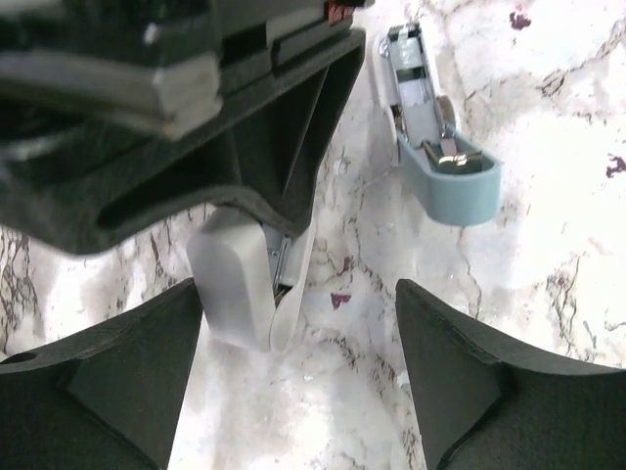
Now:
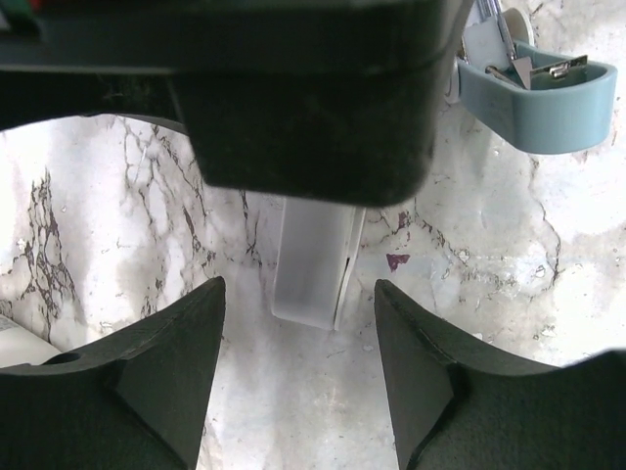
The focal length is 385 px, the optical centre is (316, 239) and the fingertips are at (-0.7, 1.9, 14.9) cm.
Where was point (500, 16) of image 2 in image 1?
[436, 100]
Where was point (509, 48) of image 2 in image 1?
[441, 127]
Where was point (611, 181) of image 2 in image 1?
[525, 245]
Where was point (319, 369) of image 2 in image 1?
[261, 395]
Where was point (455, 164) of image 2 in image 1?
[395, 219]
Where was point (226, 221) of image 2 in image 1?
[188, 251]
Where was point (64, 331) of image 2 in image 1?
[20, 342]
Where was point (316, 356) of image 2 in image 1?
[260, 383]
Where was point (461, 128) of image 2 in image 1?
[402, 189]
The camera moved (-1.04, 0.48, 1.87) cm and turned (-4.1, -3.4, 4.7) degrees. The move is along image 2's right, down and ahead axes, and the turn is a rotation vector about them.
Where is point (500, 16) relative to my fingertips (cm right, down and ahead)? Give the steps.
Same point in image 1: (436, 100)
Lens distortion: small
Corrected for the turn = (436, 100) rotated by (4.1, 3.4, -4.7) degrees = (452, 54)
Disparity in x = 452 - 500 = -48 px
Pixels from centre = 452 - 316 = 136 px
Depth = (focal length × move right - pixels from centre × move ahead) / disparity = (385 × (-1.04) - 136 × 1.87) / (-48) = (-400.4 - 254.32) / (-48) = -654.72 / (-48) = 13.6 cm
Right of the camera ≈ 6.6 cm
Down from the camera ≈ -8.0 cm
From the fingertips = (right, down, depth) - fingertips = (6.6, -8.0, 13.6) - (-0.7, 1.9, 14.9) = (7.3, -9.9, -1.3) cm
Between the fingers? no
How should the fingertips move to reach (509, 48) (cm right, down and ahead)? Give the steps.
Same point in image 1: (441, 127)
Lens distortion: small
Corrected for the turn = (441, 127) rotated by (4.1, 3.4, -4.7) degrees = (459, 82)
Disparity in x = 459 - 509 = -50 px
Pixels from centre = 459 - 316 = 143 px
Depth = (focal length × move right - pixels from centre × move ahead) / disparity = (385 × (-1.04) - 143 × 1.87) / (-50) = (-400.4 - 267.41) / (-50) = -667.81 / (-50) = 13.4 cm
Right of the camera ≈ 6.9 cm
Down from the camera ≈ -6.8 cm
From the fingertips = (right, down, depth) - fingertips = (6.9, -6.8, 13.4) - (-0.7, 1.9, 14.9) = (7.6, -8.7, -1.5) cm
Between the fingers? no
